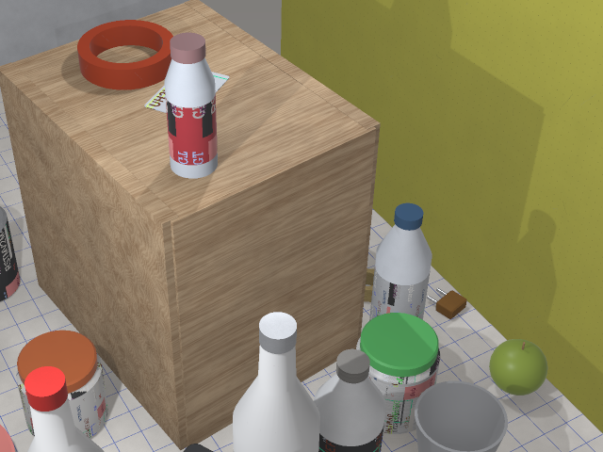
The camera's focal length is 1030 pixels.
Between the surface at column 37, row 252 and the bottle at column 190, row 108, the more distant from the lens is the surface at column 37, row 252.
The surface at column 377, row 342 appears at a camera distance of 1068 millimeters.
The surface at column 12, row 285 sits 1246 millimeters from the camera.
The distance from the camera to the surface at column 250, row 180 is 933 millimeters.
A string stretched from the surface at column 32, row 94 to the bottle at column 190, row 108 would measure 231 millimeters.
